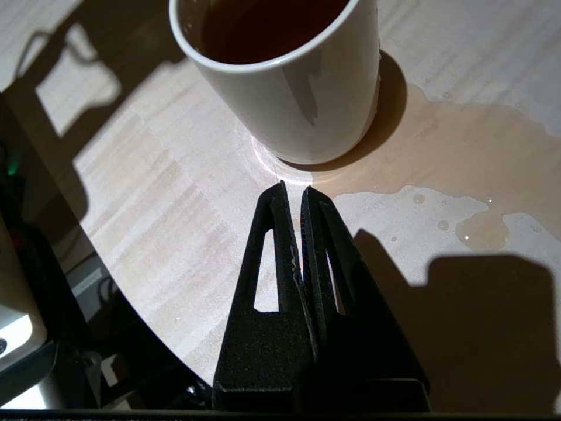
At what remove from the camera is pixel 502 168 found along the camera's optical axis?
0.603 feet

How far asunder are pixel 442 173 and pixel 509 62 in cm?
6.9

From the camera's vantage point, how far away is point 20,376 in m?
0.246

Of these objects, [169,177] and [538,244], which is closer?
[538,244]

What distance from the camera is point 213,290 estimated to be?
0.206 meters

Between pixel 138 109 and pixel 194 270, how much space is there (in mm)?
122

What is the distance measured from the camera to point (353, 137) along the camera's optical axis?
0.603ft

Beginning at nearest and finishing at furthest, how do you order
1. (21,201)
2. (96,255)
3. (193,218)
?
1. (193,218)
2. (96,255)
3. (21,201)

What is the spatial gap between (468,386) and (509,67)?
15.7 cm

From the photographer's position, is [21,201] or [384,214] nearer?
[384,214]

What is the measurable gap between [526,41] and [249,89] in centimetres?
16.1

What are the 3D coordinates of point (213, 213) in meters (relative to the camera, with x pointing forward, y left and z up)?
(0.218, 0.040, -0.002)

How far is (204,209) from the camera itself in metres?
0.220

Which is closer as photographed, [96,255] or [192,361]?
[192,361]

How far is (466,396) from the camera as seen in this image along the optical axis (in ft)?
0.537

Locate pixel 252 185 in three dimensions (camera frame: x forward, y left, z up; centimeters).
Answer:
(21.7, 1.6, 1.4)

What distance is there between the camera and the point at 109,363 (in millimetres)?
246

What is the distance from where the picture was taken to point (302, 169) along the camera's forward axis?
0.692 ft

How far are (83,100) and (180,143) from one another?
9.6 cm

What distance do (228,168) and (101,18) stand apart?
0.588 feet

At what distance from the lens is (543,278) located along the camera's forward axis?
16.7 centimetres

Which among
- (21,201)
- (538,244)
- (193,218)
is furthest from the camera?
(21,201)

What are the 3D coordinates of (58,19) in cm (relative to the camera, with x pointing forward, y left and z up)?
(30.3, 18.5, 15.8)
